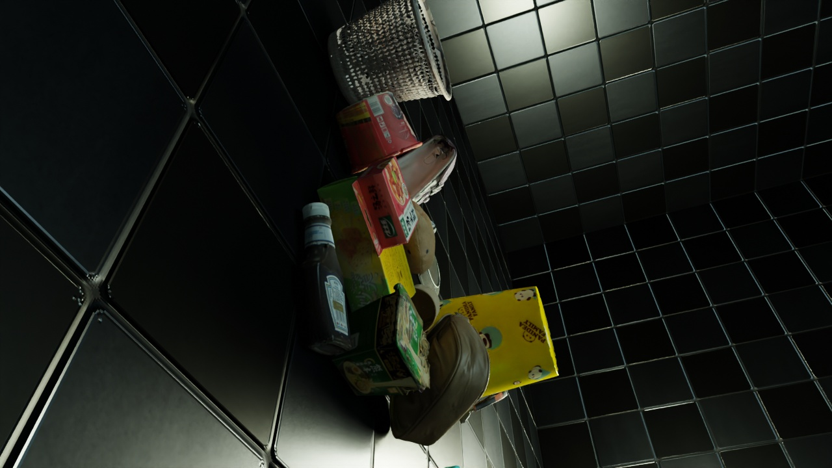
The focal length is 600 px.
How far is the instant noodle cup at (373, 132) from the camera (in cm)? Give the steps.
Endpoints: (343, 142), (405, 115)
Physical size ~ 11.8 cm
Size in the image = sqrt((405 - 343)**2 + (142 - 115)**2) = 68 px
Depth = focal length * physical size / size in the image = 600 * 11.8 / 68 = 104.1 cm
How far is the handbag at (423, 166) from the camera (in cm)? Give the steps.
Endpoints: (405, 183), (457, 152)
Physical size ~ 12.4 cm
Size in the image = sqrt((457 - 405)**2 + (183 - 152)**2) = 61 px
Depth = focal length * physical size / size in the image = 600 * 12.4 / 61 = 122.0 cm
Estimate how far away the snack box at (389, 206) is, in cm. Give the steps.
Endpoints: (372, 166), (402, 245)
Physical size ~ 12.5 cm
Size in the image = sqrt((402 - 372)**2 + (245 - 166)**2) = 85 px
Depth = focal length * physical size / size in the image = 600 * 12.5 / 85 = 88.2 cm
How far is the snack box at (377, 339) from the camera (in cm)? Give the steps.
Endpoints: (397, 283), (397, 394)
Physical size ~ 14.9 cm
Size in the image = 394 - 283 = 111 px
Depth = focal length * physical size / size in the image = 600 * 14.9 / 111 = 80.5 cm
